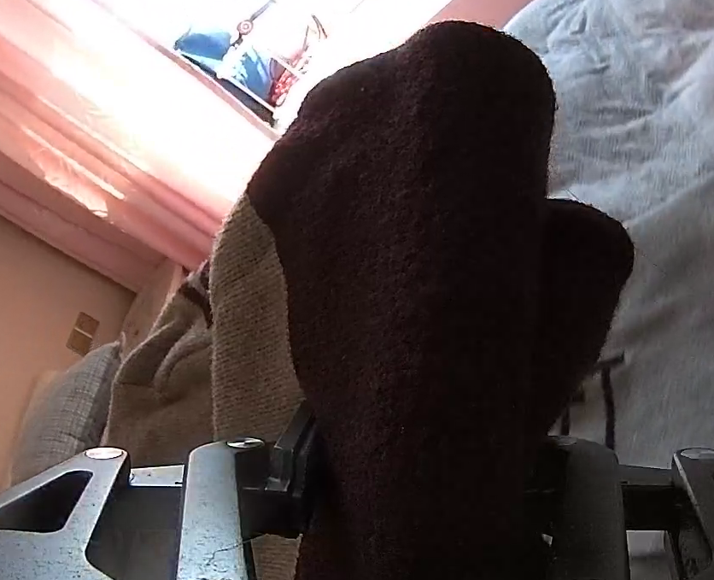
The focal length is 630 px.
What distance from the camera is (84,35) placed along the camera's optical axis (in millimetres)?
1497

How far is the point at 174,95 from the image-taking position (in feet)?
5.334

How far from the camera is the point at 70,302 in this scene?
7.124 feet

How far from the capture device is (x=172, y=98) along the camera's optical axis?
1.631m

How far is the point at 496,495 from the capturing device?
0.297ft

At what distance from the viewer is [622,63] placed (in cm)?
72.6

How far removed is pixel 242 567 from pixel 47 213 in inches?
89.68

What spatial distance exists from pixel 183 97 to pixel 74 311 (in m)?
0.971

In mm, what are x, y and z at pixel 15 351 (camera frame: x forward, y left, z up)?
(1950, 1149, -214)

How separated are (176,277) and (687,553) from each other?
2041 mm

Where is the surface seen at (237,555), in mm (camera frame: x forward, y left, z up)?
(69, 14, -30)

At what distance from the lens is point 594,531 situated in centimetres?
7.0

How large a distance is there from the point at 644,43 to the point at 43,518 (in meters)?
0.814

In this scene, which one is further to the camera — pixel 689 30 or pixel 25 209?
pixel 25 209

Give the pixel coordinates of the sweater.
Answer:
(418, 251)

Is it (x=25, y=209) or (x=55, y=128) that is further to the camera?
(x=25, y=209)

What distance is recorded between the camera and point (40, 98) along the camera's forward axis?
1627 mm
